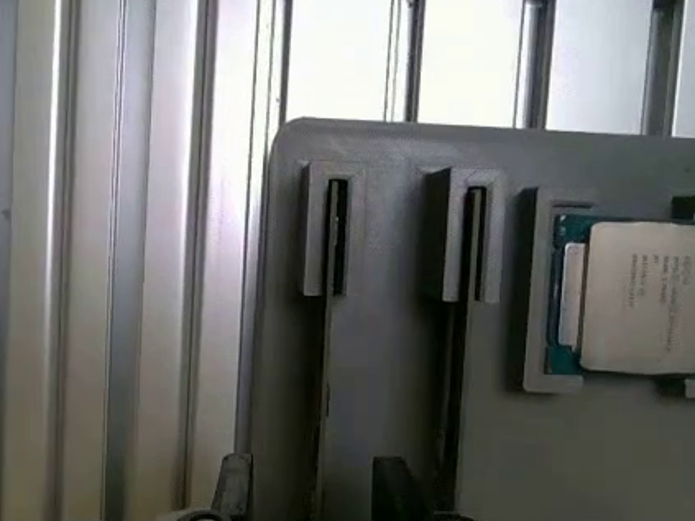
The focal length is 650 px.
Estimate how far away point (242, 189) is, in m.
0.19
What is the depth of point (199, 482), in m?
0.20
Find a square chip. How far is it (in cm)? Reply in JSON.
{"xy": [641, 290], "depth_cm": 17.7}
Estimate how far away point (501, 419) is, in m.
0.19
